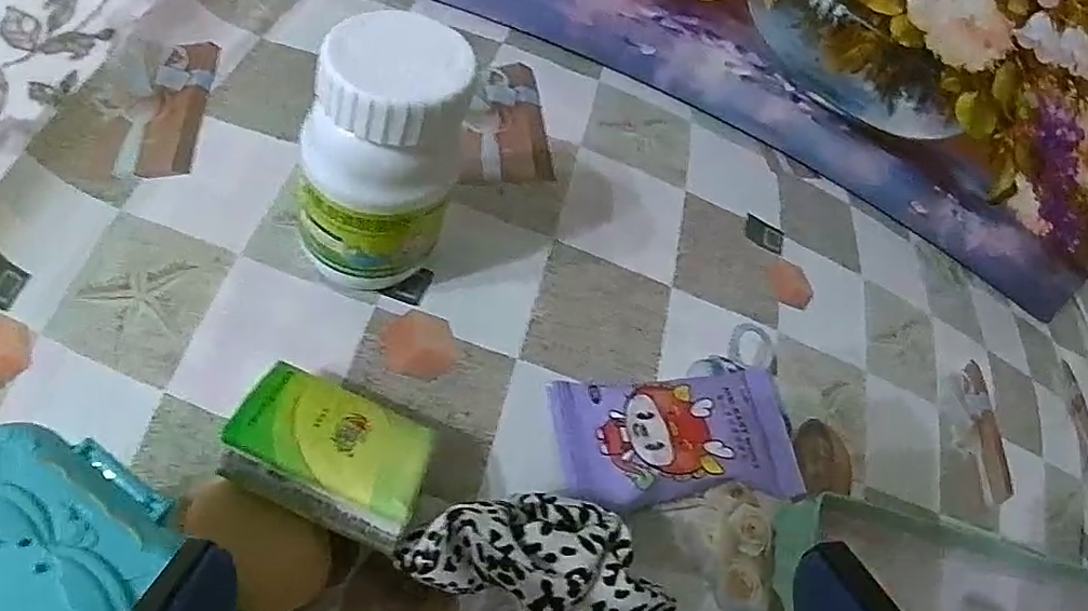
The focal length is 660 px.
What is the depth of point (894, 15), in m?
0.308
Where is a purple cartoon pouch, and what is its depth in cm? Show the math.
Pixel: (661, 442)
Edge pixels: (672, 381), (679, 498)
Size in the image = sqrt((679 - 672)**2 + (498 - 381)**2) = 117 px
True size ~ 4.8 cm
Depth = focal length * true size / size in the image = 660 * 4.8 / 117 = 27.1 cm
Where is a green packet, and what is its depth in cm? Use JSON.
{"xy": [307, 442], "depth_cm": 19.5}
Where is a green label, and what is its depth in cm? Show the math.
Pixel: (349, 242)
Edge pixels: (299, 224), (433, 245)
Size in the image = sqrt((433 - 299)**2 + (245 - 224)**2) = 136 px
True size ~ 5.2 cm
Depth = focal length * true size / size in the image = 660 * 5.2 / 136 = 25.2 cm
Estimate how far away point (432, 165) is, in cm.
20.9
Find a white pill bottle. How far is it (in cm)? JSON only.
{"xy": [379, 144], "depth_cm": 19.4}
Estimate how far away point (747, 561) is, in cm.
25.7
